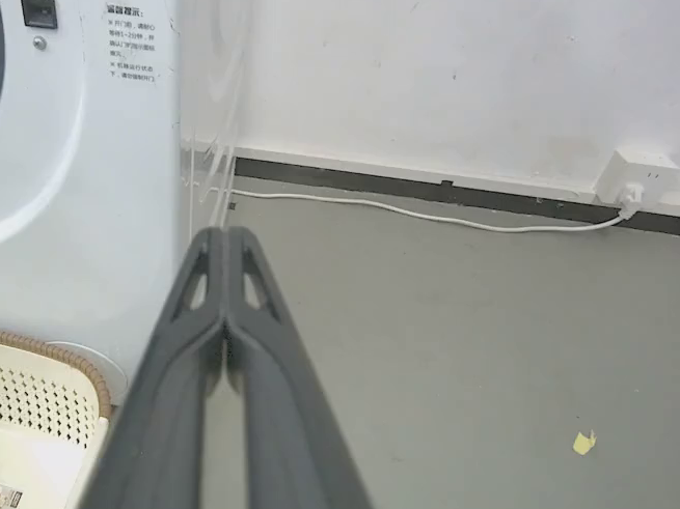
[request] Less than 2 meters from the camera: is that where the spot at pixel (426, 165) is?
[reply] yes
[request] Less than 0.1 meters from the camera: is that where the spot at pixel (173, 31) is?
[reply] no
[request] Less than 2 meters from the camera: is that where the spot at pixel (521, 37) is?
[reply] yes
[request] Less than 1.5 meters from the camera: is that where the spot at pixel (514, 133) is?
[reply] yes
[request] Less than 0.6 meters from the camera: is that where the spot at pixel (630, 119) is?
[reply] no
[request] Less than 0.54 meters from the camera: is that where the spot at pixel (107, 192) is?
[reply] yes
